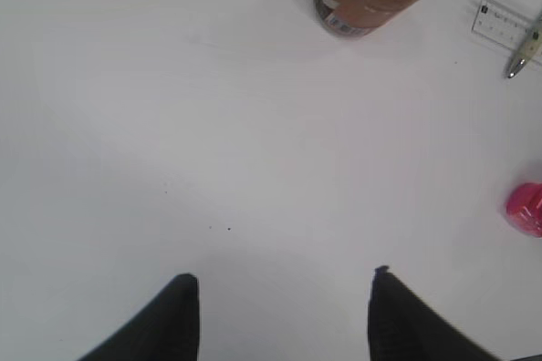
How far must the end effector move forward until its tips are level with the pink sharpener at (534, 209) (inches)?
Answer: About 8.6 inches along the axis.
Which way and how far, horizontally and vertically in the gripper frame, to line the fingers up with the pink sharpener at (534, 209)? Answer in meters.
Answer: The gripper should go 0.193 meters right and 0.067 meters down.
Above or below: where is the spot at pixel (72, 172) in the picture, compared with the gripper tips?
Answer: In the picture, the spot at pixel (72, 172) is above the gripper tips.
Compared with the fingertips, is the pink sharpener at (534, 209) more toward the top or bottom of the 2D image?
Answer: The pink sharpener at (534, 209) is nearer the top of the 2D image than the fingertips.
